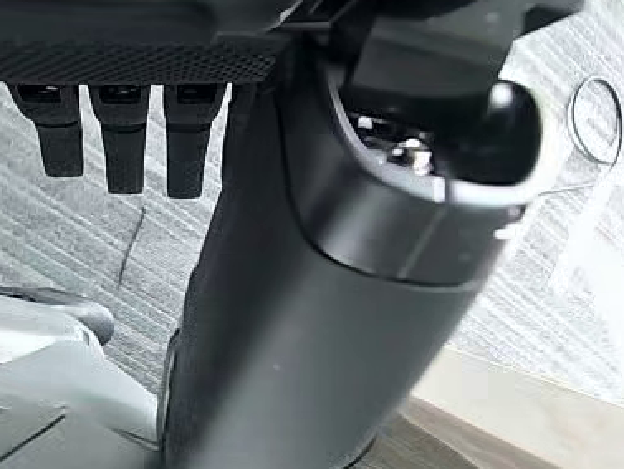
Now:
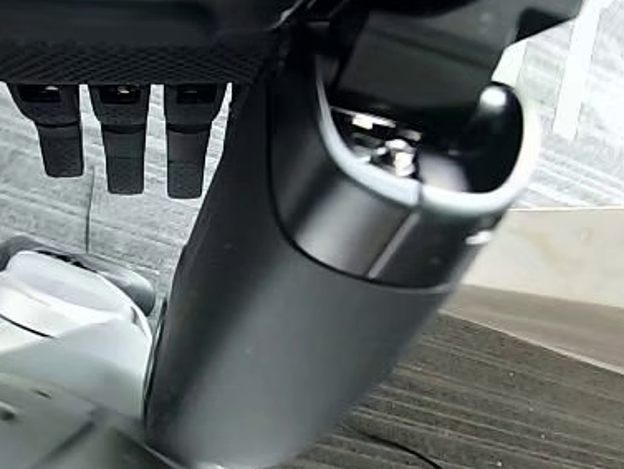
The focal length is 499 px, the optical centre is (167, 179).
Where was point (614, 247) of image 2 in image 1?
[623, 439]
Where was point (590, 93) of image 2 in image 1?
[586, 259]
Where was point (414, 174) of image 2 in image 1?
on the gripper
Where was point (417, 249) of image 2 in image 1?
on the gripper
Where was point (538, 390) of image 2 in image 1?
out of view
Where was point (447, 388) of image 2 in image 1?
out of view
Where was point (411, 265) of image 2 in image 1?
on the gripper
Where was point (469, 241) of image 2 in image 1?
on the gripper
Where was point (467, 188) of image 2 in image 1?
on the gripper
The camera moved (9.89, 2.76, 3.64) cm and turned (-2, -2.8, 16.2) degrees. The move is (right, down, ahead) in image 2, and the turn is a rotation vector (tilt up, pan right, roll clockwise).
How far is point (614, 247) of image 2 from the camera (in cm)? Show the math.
In image 1: (623, 439)
Lens distortion: too large to triangulate
Depth ≈ 26.1 cm
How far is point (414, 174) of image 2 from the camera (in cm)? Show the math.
In image 1: it moves with the camera, so can't triangulate
Depth ≈ 6.1 cm
